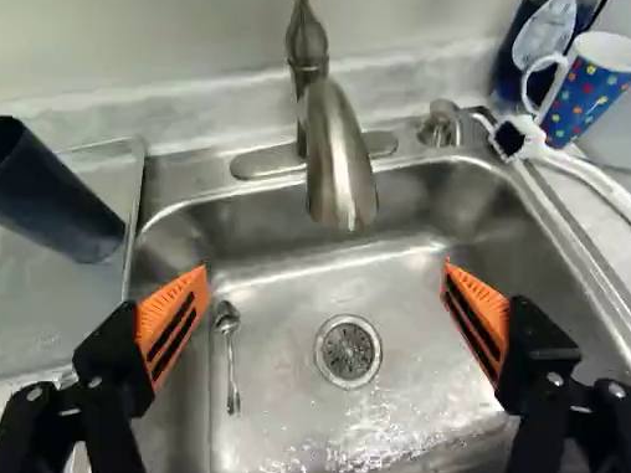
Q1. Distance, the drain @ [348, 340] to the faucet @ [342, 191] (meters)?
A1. ~0.365 m

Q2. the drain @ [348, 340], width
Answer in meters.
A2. ~0.104 m

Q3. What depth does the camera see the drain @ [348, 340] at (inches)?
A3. ~18.8 in

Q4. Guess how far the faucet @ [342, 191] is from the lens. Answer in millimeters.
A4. ~194 mm

